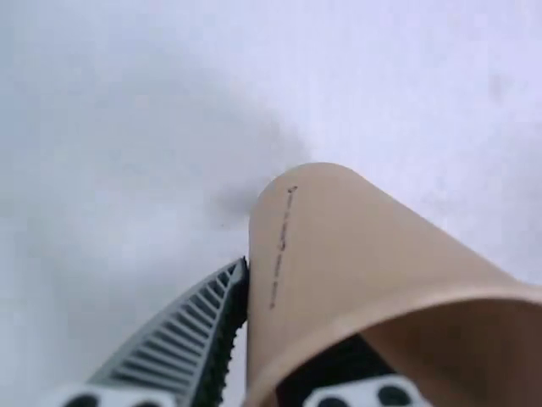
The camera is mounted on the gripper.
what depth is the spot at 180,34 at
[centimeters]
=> Approx. 15.6 cm.
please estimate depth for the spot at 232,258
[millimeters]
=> Approx. 188 mm.
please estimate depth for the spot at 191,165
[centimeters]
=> Approx. 17.4 cm.
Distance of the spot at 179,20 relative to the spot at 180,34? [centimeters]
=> Approx. 0.5 cm.
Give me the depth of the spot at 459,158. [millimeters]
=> Approx. 166 mm.
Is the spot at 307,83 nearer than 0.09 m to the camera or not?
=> No.
